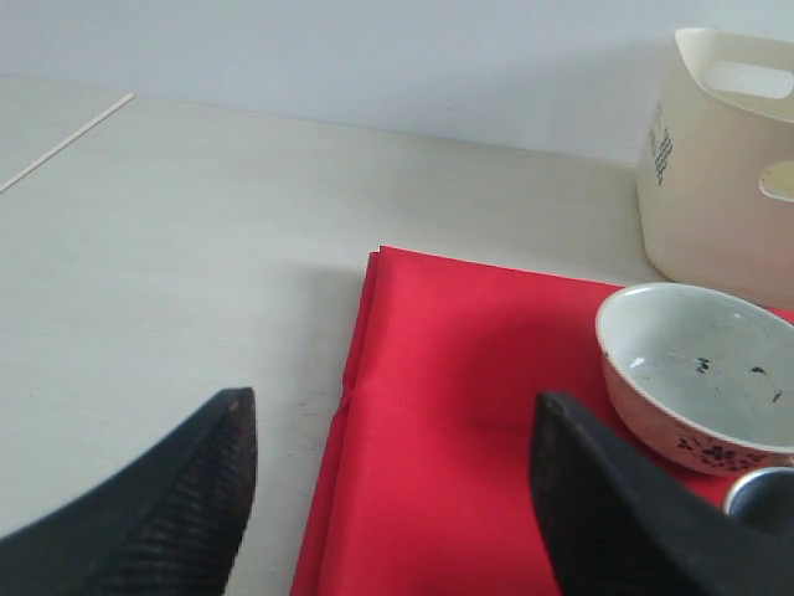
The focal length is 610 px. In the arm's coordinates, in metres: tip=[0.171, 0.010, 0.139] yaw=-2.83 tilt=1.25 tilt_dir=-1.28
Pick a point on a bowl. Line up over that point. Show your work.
Bowl: pixel (702, 371)
Where the gripper would land: below the image
Gap right in the image ≈ 0.200 m
Gap up in the image ≈ 0.181 m
Image right, in the arm's axes = (cos(yaw), sin(yaw)) = (cos(-2.83), sin(-2.83)) = (-0.952, -0.307)
Image up, in the arm's axes = (-sin(yaw), cos(yaw)) = (0.307, -0.952)
Move = gap right * image right + gap up * image up = 0.200 * (-0.952, -0.307) + 0.181 * (0.307, -0.952) = (-0.135, -0.234) m
Target = tip + move = (0.171, 0.010) + (-0.135, -0.234) = (0.036, -0.224) m
Distance to move = sqrt((-0.135)^2 + (-0.234)^2) = 0.270 m
Lined up before the move (within 0.02 m)? 0.270 >= 0.02, so no
